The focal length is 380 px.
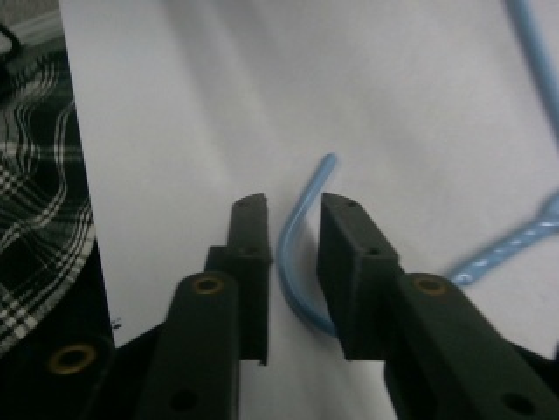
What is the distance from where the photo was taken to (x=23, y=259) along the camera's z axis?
0.168 meters

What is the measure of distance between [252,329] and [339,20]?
0.128m

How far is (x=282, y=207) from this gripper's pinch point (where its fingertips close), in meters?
0.018

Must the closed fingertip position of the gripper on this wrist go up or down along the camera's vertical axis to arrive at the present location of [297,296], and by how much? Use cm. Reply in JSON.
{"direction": "down", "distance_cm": 2.0}

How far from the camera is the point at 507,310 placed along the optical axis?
0.376 ft

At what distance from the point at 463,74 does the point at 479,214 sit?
53 millimetres

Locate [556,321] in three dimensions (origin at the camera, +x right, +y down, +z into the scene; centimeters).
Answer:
(7.9, 3.2, 11.3)

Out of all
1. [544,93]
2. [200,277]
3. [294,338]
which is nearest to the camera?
[200,277]

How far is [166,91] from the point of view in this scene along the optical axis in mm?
147

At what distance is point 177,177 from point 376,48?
90 millimetres

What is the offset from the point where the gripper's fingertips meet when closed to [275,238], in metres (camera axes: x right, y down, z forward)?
(-0.004, 0.003, 0.013)

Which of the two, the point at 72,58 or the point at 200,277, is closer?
the point at 200,277

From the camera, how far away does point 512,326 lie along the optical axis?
0.113 metres

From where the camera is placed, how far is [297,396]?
0.361ft

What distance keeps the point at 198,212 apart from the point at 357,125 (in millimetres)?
64

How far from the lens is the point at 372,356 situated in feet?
0.257

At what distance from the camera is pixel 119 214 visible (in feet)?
0.433

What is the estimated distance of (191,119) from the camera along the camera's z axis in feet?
0.466

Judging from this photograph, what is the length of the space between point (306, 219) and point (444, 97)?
67 mm

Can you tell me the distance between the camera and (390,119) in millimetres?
137

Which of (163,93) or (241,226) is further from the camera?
(163,93)

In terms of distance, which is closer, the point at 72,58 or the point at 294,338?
the point at 294,338

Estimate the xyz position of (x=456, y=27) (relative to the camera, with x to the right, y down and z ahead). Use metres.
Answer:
(0.067, -0.069, 0.147)

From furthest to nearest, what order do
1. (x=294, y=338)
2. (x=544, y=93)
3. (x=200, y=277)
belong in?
(x=544, y=93)
(x=294, y=338)
(x=200, y=277)

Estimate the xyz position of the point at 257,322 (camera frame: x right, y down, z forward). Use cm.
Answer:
(-0.5, 2.3, 7.8)

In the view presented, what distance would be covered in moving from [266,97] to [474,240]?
0.283 feet

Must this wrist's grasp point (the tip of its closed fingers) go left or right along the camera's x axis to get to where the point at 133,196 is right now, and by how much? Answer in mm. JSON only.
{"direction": "left", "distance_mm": 55}
